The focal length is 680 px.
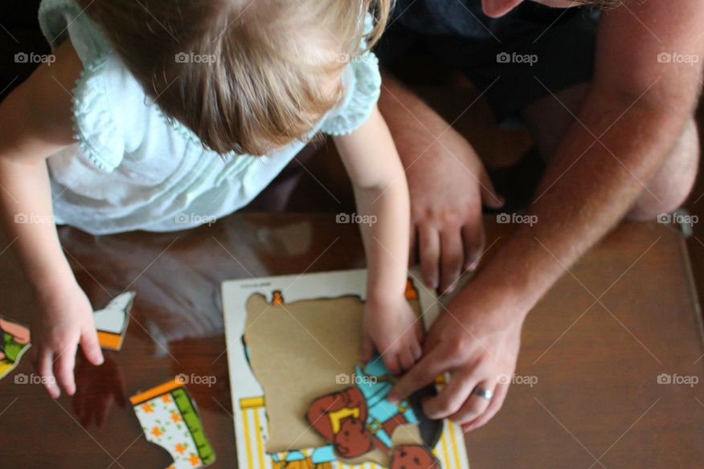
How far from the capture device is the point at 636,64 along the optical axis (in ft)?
3.25

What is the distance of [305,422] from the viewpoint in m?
0.82

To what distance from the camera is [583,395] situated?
88cm

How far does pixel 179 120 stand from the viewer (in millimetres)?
621

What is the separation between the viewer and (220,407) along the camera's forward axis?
2.67ft

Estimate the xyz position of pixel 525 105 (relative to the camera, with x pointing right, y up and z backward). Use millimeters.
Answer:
(292, 217, -1144)

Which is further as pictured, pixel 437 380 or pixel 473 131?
pixel 473 131

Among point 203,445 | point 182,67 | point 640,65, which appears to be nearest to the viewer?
point 182,67

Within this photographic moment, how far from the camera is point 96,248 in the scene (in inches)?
34.5

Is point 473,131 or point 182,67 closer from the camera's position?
point 182,67

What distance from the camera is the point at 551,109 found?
1.12 metres

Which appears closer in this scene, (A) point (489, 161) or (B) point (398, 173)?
(B) point (398, 173)

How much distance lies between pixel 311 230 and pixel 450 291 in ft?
0.68

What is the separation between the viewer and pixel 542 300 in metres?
0.92

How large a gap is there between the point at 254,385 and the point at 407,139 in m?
0.47

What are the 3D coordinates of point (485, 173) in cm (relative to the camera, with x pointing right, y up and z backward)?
(21, 10, -107)

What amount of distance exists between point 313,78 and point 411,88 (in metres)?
0.76

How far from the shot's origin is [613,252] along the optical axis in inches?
37.5

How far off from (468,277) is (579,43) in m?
0.45

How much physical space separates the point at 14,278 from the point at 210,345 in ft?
0.86

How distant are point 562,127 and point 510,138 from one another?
225 mm

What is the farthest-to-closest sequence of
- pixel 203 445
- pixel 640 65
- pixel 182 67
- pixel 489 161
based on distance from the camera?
1. pixel 489 161
2. pixel 640 65
3. pixel 203 445
4. pixel 182 67

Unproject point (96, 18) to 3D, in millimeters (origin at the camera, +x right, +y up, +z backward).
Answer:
(-233, 196, -611)
